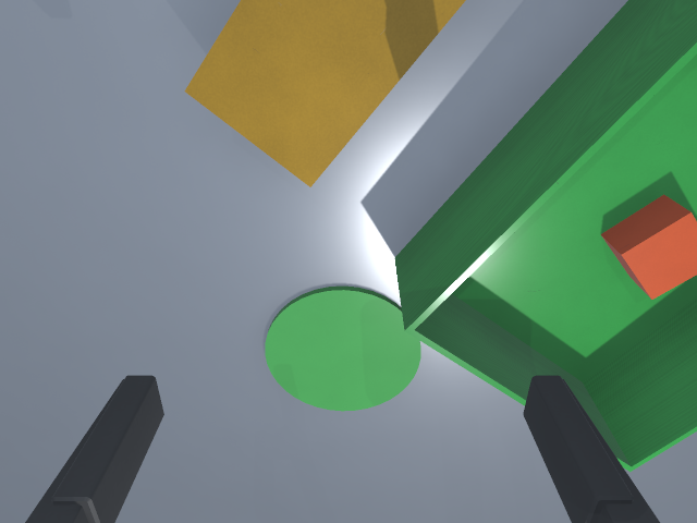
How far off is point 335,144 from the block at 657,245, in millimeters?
150 millimeters
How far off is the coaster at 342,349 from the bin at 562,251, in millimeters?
125 millimeters
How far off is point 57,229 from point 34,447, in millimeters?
175 millimeters
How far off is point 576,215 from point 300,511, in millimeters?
279 millimeters
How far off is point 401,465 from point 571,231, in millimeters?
192 millimeters
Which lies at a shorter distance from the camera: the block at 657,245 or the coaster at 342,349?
the block
